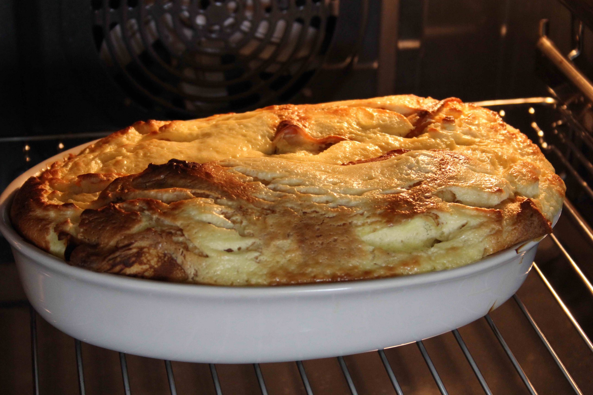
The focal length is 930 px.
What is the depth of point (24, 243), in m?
0.519
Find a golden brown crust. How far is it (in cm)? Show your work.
Location: (297, 195)
Edges: (11, 211), (558, 178)
Size in pixels = √((558 - 11)² + (211 - 178)²) = 548 px
Physical size ≈ 32.0 cm
Depth = focal length × physical size / size in pixels = 930 × 32.0 / 548 = 54.3 cm
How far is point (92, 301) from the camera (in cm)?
50.6
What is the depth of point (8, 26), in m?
0.710
